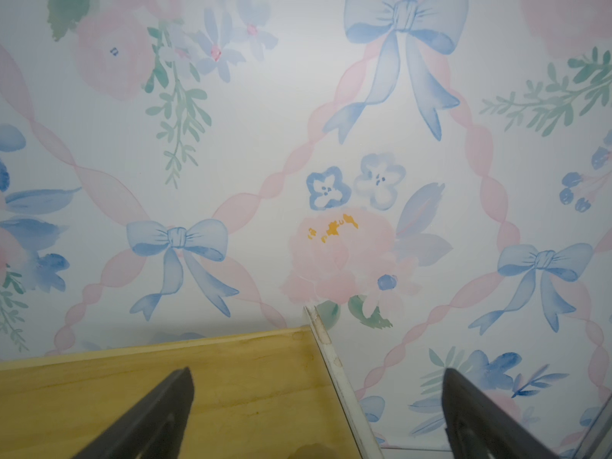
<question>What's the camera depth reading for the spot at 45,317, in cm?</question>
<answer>42.0 centimetres</answer>
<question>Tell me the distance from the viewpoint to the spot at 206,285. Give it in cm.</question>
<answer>40.5 centimetres</answer>
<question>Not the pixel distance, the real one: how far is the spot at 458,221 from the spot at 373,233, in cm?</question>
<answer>12.5 centimetres</answer>
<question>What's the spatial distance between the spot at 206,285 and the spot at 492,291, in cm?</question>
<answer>45.8 centimetres</answer>
